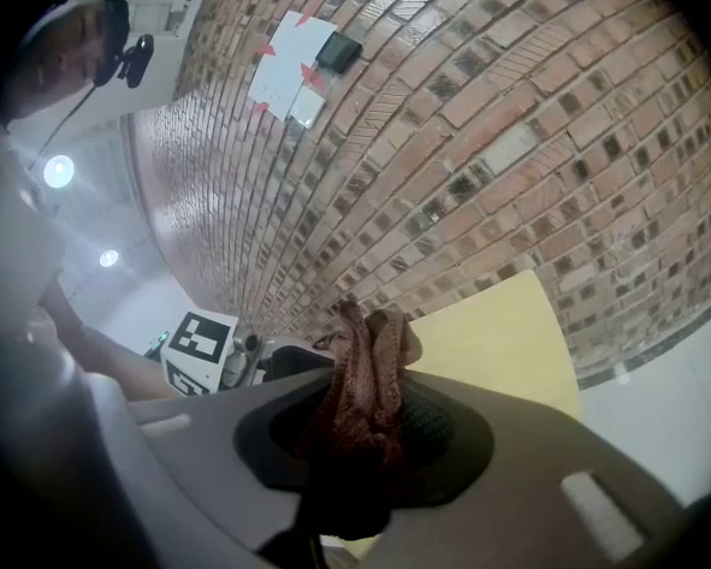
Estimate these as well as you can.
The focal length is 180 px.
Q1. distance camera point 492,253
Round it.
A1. Approximately 0.37 metres

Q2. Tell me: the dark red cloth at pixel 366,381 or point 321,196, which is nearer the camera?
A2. The dark red cloth at pixel 366,381

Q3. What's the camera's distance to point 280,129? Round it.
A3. Approximately 0.42 metres

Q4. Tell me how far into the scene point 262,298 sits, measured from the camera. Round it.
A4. Approximately 1.19 metres

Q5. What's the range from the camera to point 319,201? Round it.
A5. Approximately 0.52 metres

